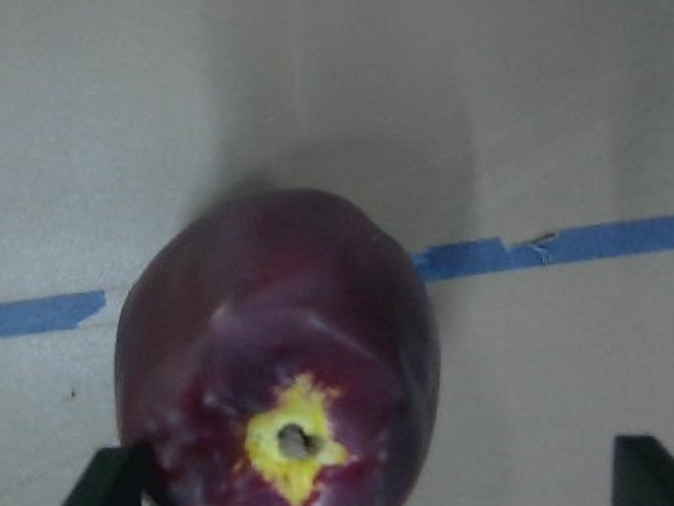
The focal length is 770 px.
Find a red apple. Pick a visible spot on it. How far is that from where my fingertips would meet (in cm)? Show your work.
Where the fingertips would meet: pixel (371, 456), depth ~ 16.0 cm
Red apple: pixel (280, 357), depth ~ 14.4 cm
Ahead = object depth - fingertip depth = 14.4 - 16.0 = -1.6 cm
Right of the fingertips ~ -1.8 cm
Down from the fingertips ~ -2.4 cm
Straight-line distance = sqrt(ahead**2 + right**2 + down**2) = sqrt((-1.6)**2 + (-1.8)**2 + (-2.4)**2) = 3.4 cm
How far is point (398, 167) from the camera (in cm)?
20.7
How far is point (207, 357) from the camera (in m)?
0.144
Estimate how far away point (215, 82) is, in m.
0.202
